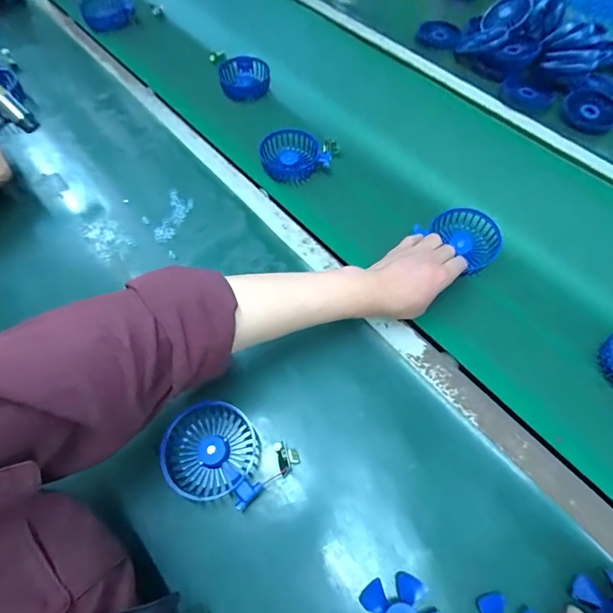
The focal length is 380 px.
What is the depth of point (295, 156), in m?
0.573
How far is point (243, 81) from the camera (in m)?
0.660
